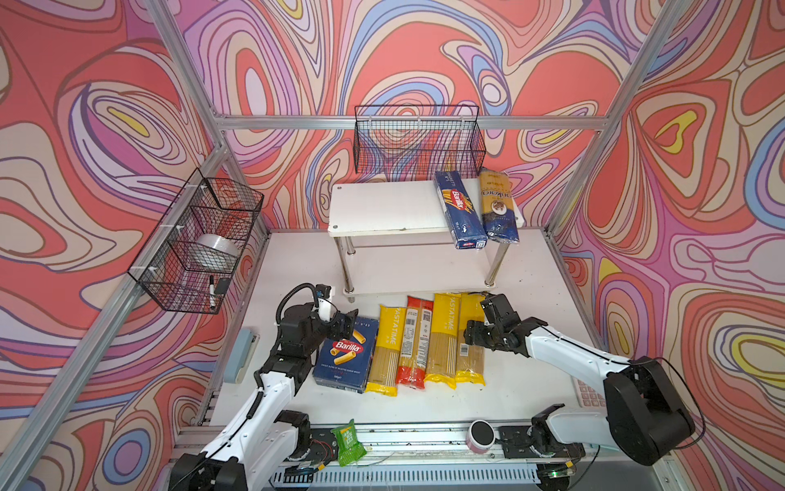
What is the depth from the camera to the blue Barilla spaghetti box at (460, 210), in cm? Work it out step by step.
Physical span ≈ 8.3 cm
Edge pixels: (444, 215), (475, 206)
Span in the image = √((475 − 444)² + (215 − 206)²) = 32 px
Focal length ≈ 300 px
Distance from the camera = focal length × physical span / span in the image = 300 × 8.3 / 32 = 77.8 cm
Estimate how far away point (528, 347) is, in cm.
61.9
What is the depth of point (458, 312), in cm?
97.5
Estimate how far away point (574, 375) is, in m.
0.534
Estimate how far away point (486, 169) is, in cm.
87.5
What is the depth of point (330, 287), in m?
0.739
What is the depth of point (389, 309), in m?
0.976
